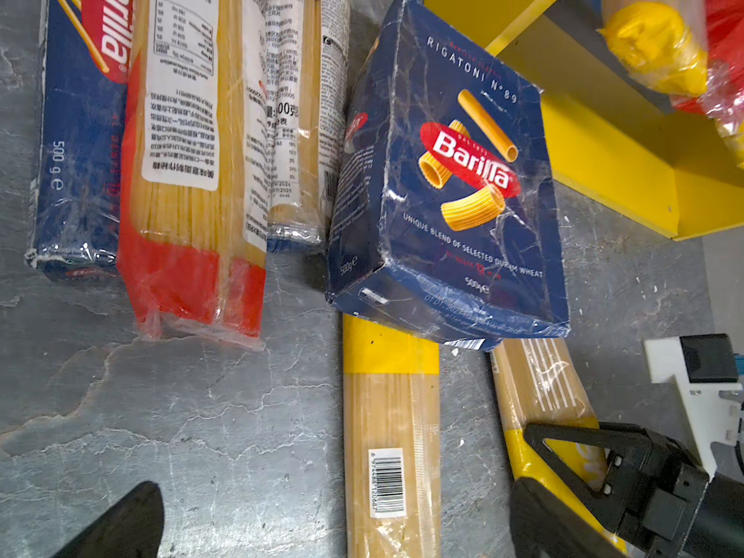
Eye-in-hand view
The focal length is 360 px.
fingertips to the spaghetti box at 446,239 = Right by 66 mm, up by 24 mm, forward by 140 mm.
